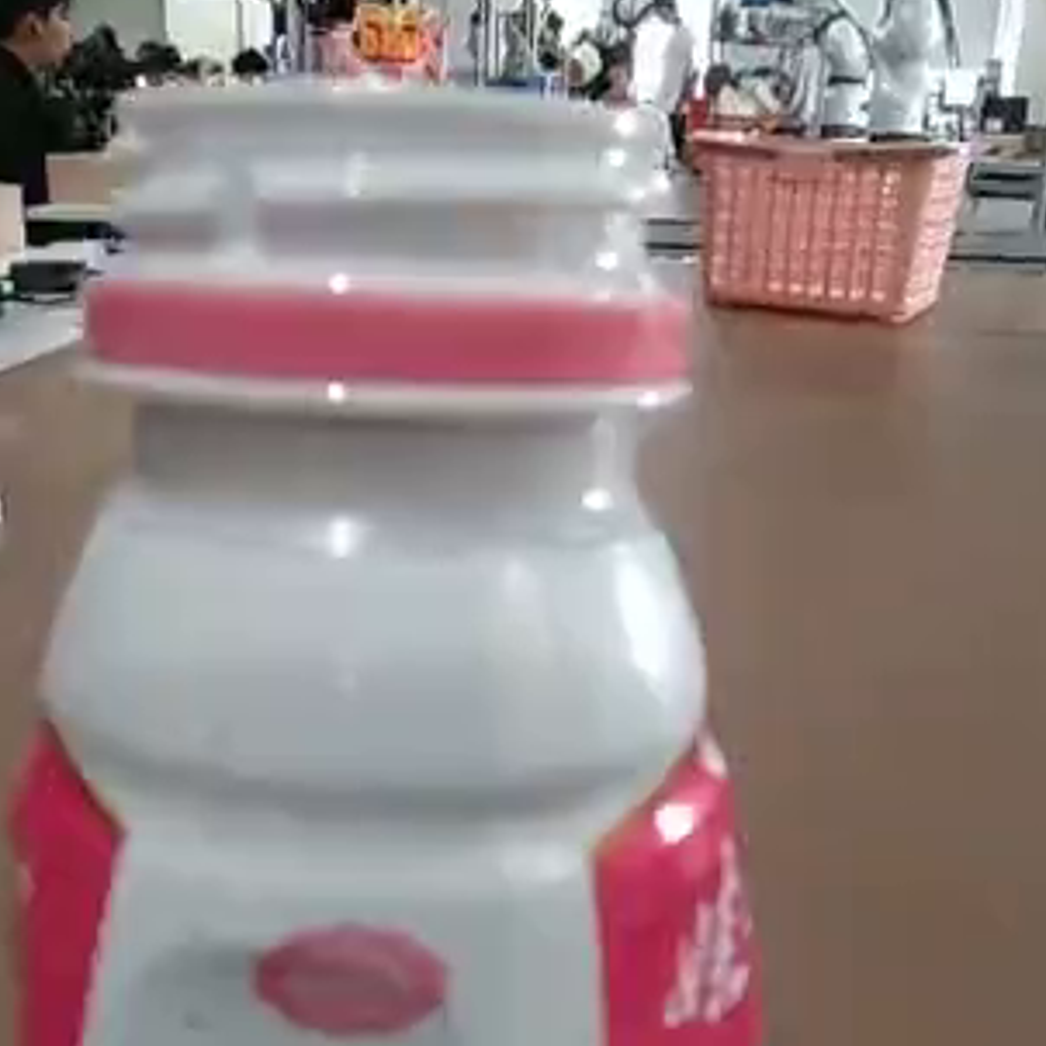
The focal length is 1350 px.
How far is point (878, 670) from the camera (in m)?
0.523
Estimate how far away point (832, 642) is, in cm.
55.0
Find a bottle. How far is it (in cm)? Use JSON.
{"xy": [389, 1016], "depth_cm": 7.7}
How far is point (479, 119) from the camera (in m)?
0.076
